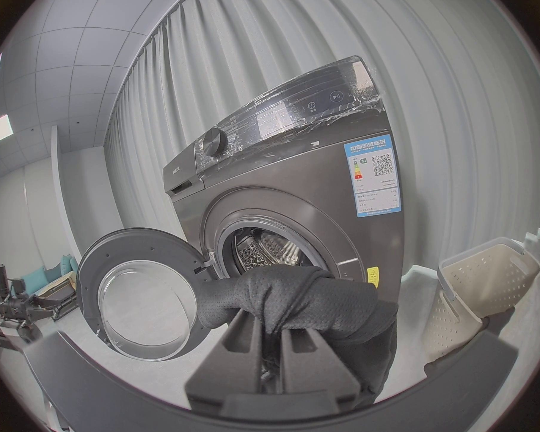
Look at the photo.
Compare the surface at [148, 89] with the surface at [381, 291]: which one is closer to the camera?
Between the surface at [148, 89] and the surface at [381, 291], the one closer to the camera is the surface at [381, 291].

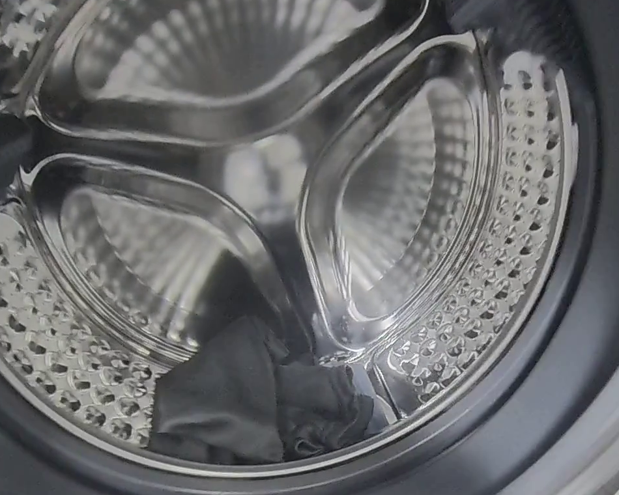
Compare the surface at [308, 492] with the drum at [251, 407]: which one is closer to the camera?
Between the surface at [308, 492] and the drum at [251, 407], the one closer to the camera is the surface at [308, 492].

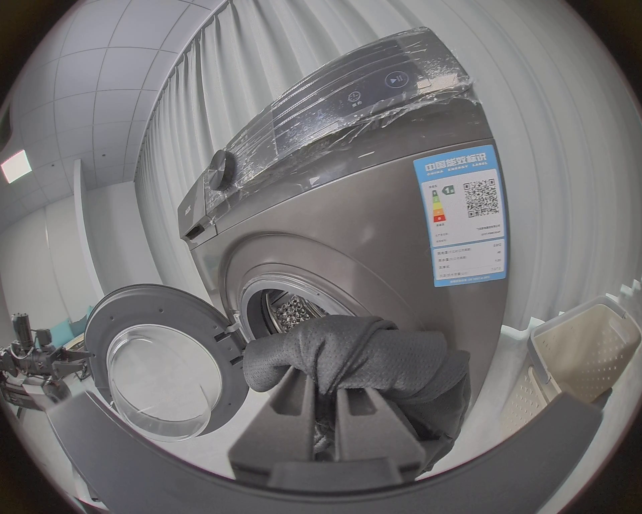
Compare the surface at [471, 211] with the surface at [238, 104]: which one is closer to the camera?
Between the surface at [471, 211] and the surface at [238, 104], the one closer to the camera is the surface at [471, 211].

